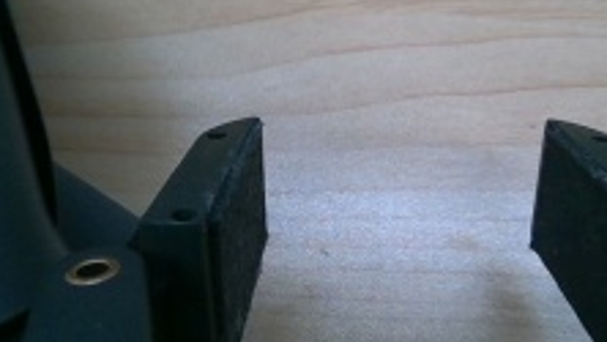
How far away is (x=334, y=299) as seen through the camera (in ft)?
0.402

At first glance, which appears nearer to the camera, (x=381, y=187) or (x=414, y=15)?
(x=381, y=187)

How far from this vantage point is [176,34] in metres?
0.160

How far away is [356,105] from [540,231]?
5.6 centimetres

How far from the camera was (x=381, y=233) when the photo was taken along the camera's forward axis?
128 millimetres

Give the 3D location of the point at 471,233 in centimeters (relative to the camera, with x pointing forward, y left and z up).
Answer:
(12.6, -3.6, -1.3)

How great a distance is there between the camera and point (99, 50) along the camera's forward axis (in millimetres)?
160

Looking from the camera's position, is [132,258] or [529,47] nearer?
[132,258]

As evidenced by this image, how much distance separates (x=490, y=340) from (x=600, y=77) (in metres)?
0.071

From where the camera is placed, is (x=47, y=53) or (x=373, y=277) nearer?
(x=373, y=277)

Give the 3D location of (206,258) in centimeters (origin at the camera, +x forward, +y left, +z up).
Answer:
(7.1, 1.1, -1.0)

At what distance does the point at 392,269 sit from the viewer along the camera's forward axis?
0.124 m

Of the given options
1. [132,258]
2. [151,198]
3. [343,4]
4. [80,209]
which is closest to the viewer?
[132,258]

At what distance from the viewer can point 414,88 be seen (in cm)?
14.4

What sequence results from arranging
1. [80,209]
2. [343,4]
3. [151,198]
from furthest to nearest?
[343,4]
[151,198]
[80,209]

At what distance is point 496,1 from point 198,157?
103 millimetres

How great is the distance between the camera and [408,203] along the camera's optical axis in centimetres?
13.0

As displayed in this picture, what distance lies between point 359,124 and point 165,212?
7.6 centimetres

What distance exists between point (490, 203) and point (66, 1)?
12.7cm

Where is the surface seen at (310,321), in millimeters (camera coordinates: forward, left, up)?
(121, -2, -30)

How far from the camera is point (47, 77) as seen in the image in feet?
0.516

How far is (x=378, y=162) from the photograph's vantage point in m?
0.136

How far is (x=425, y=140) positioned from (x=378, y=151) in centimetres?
1.1
